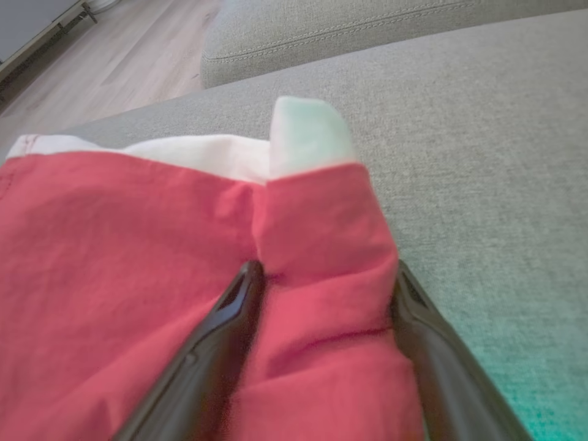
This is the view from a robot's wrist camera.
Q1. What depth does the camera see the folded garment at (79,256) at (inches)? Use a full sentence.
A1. The folded garment at (79,256) sits 3.7 in from the camera.

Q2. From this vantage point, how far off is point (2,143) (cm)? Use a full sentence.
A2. Point (2,143) appears at a camera distance of 148.9 cm.

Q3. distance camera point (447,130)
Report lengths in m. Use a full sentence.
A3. Point (447,130) appears at a camera distance of 0.132 m.

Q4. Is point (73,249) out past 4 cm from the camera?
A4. Yes

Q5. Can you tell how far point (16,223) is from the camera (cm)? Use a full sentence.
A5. Point (16,223) has a depth from the camera of 9.6 cm.

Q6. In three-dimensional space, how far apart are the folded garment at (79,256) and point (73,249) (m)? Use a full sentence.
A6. A string stretched from the folded garment at (79,256) to point (73,249) would measure 0.003 m.

